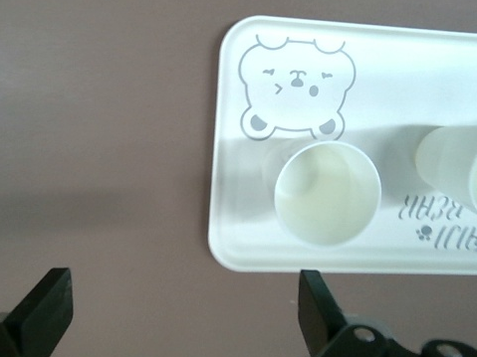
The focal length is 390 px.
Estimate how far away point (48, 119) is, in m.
0.325
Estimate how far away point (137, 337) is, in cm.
36.1
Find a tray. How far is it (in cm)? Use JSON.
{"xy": [372, 88], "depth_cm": 34.0}
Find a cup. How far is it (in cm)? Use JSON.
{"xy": [472, 164], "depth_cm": 27.2}
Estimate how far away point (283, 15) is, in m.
0.328
